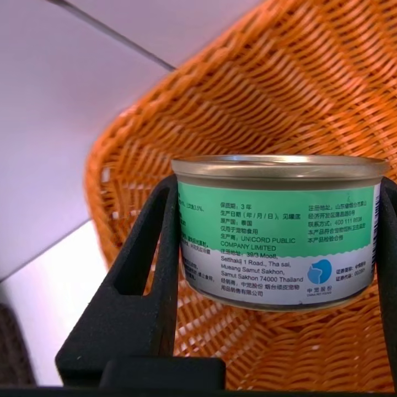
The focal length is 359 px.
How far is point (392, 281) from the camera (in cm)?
9.5
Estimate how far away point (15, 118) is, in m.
0.178
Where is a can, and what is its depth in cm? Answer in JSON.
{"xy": [277, 231], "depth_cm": 9.2}
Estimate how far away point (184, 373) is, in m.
0.061
